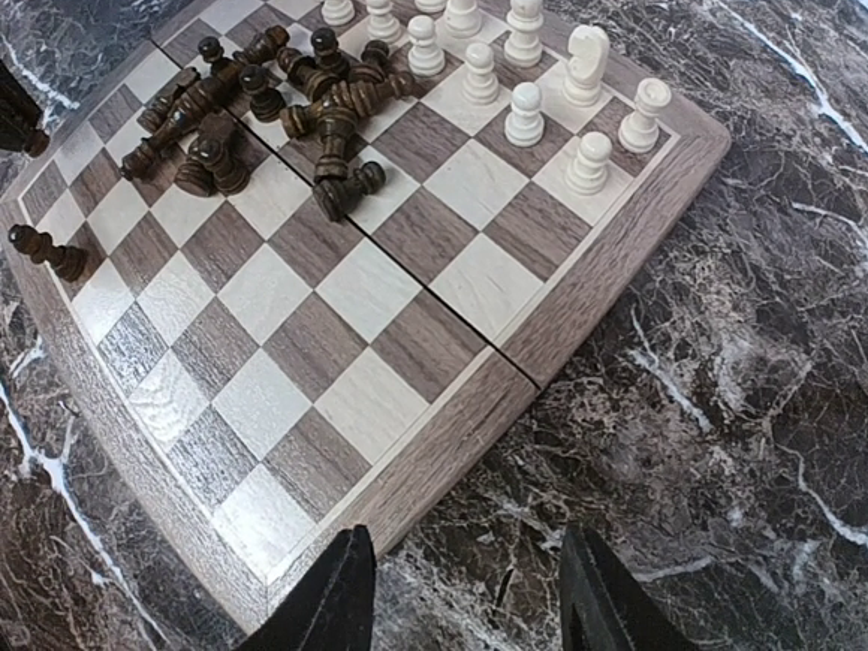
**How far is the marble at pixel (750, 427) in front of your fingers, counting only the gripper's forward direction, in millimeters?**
83

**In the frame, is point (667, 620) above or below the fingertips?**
below

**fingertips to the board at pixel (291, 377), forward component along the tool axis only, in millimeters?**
84

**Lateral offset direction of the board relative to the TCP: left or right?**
left

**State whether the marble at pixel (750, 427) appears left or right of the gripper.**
right

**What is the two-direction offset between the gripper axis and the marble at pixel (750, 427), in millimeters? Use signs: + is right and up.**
(119, -44)

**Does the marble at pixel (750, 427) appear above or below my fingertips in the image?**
above

